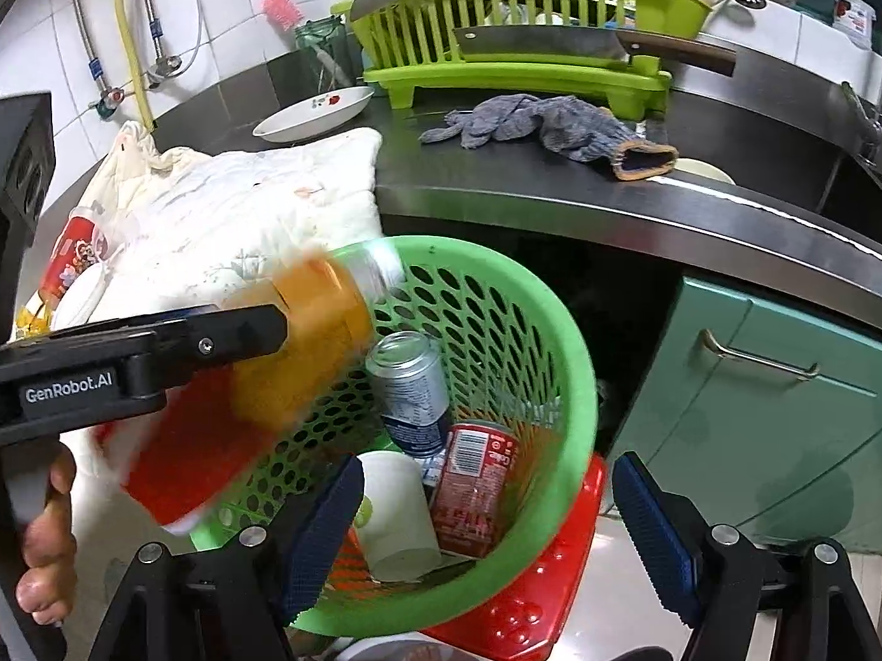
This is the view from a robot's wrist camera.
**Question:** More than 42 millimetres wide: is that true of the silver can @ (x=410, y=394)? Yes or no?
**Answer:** yes

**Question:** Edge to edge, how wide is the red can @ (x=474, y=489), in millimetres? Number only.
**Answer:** 53

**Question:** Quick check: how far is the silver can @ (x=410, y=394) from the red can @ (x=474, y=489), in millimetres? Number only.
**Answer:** 91

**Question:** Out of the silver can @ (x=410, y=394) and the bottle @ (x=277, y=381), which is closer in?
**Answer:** bottle

